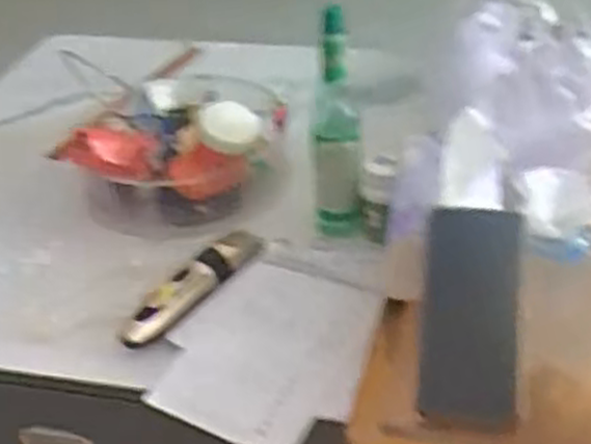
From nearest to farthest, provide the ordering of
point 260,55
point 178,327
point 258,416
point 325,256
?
1. point 258,416
2. point 178,327
3. point 325,256
4. point 260,55

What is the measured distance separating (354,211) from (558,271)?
26.5 centimetres

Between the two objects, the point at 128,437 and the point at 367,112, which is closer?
the point at 128,437

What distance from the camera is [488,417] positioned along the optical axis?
582 mm

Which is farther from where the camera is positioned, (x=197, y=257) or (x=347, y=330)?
(x=197, y=257)

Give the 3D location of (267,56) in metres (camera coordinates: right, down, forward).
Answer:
(-0.043, -0.255, 1.275)

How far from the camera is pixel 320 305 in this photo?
759mm

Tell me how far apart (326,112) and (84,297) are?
0.30 meters

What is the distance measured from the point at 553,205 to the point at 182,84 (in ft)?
1.68

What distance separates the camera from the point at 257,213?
89.5 centimetres

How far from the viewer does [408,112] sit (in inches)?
39.36

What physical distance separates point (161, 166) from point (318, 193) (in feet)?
0.57

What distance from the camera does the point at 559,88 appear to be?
69.5 cm

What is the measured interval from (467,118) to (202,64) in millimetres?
639

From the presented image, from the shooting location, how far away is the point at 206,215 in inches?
35.02

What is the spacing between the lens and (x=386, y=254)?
2.240ft

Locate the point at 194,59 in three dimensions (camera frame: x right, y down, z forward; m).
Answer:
(-0.151, -0.244, 1.247)

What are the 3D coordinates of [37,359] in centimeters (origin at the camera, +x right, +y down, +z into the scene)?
(-23.6, 12.6, 75.6)

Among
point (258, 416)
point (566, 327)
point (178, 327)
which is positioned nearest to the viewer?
point (258, 416)

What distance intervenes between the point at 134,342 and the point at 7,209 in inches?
12.59

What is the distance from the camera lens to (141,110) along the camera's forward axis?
3.318ft

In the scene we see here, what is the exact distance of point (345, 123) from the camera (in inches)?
30.89

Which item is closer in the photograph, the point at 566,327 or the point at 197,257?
the point at 197,257
